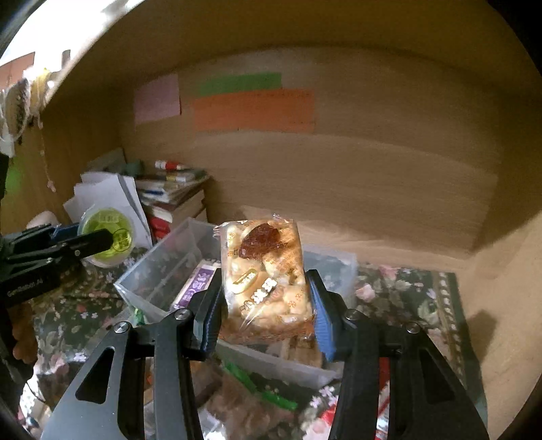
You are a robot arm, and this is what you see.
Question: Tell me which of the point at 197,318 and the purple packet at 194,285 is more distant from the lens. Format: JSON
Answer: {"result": "purple packet at 194,285"}

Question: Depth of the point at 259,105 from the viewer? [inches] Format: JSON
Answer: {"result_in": 10.6}

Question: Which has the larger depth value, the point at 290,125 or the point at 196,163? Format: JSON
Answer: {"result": "point at 196,163"}

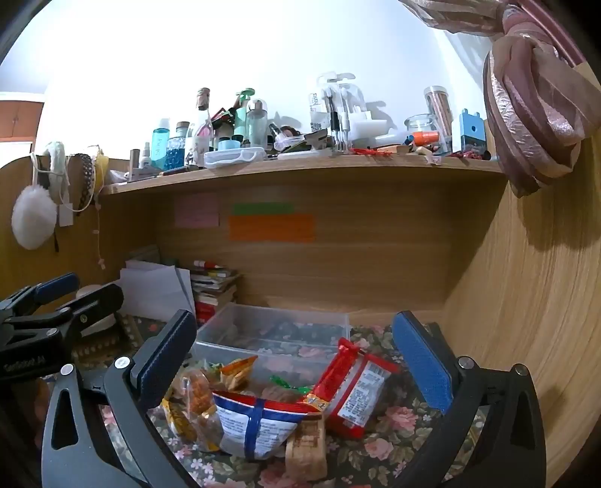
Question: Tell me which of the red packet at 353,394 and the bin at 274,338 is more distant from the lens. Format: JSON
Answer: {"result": "bin"}

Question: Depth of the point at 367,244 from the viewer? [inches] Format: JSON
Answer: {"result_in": 19.1}

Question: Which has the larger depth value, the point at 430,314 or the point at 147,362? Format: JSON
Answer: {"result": "point at 430,314"}

